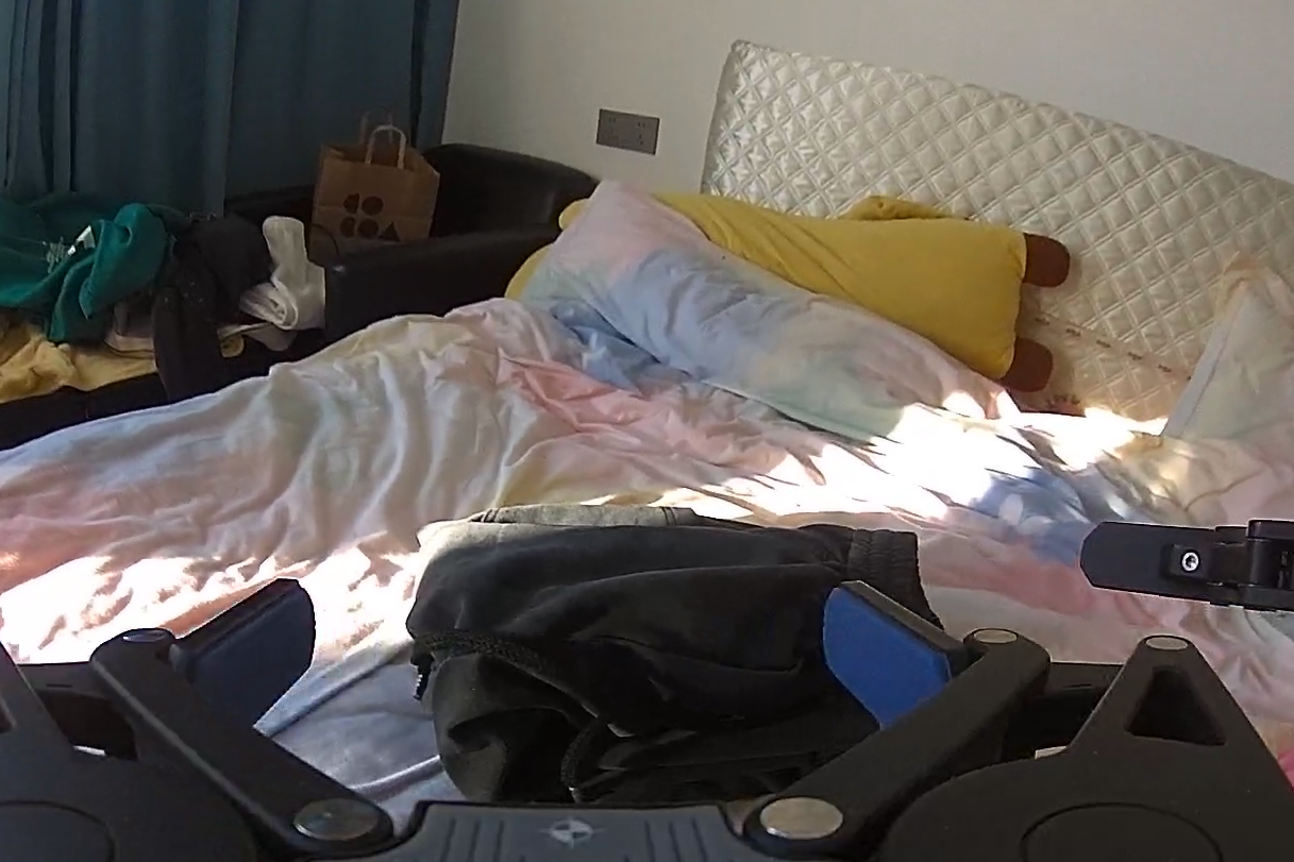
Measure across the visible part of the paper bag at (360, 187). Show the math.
Physical size ≈ 31.0 cm
Edge pixels: (314, 195), (437, 176)
Size in the image = sqrt((437 - 314)^2 + (195 - 176)^2) = 124 px
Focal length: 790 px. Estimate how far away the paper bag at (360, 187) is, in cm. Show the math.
Depth = focal length * physical size / size in the image = 790 * 31.0 / 124 = 197.5 cm
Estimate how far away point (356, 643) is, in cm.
57.5
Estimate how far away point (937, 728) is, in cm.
7.4
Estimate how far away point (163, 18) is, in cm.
147.3
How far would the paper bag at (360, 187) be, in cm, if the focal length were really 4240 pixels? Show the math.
Depth = focal length * physical size / size in the image = 4240 * 31.0 / 124 = 1060.0 cm
